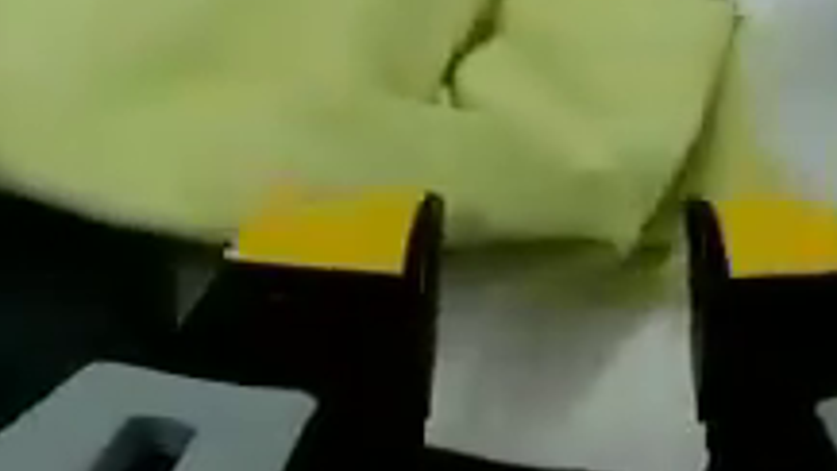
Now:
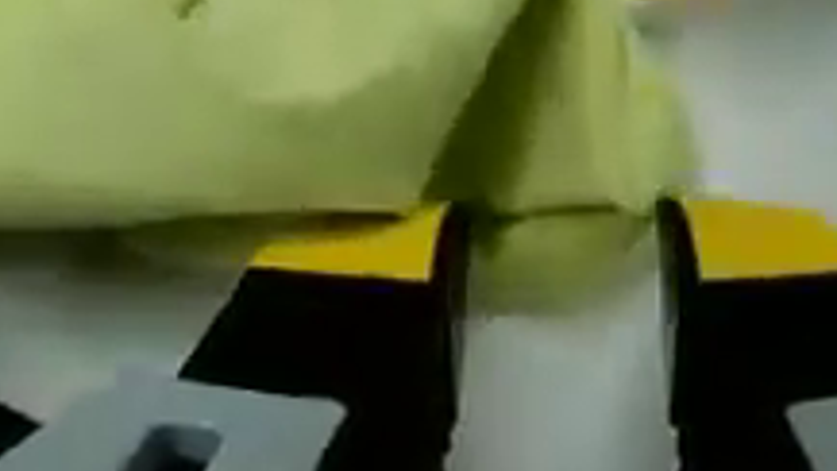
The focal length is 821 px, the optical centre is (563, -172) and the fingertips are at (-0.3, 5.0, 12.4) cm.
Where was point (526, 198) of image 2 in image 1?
[663, 229]
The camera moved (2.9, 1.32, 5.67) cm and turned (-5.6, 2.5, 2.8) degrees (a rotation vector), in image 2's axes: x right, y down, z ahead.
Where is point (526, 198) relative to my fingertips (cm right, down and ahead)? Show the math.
Same point in image 1: (663, 229)
Lens distortion: too large to triangulate
Depth ~ 13.4 cm
Right of the camera ~ -0.7 cm
Down from the camera ~ 6.5 cm
Offset = (right, down, depth) - fingertips = (-0.7, 6.5, 13.4) - (-0.3, 5.0, 12.4) = (-0.4, 1.5, 1.0) cm
Would closing now pinch that exact spot? maybe
